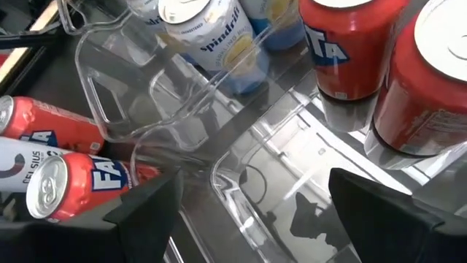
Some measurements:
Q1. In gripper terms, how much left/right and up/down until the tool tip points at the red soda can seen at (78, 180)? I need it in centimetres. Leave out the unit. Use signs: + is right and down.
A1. -14.4, +5.2

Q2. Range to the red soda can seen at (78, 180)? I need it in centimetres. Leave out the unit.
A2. 19.9

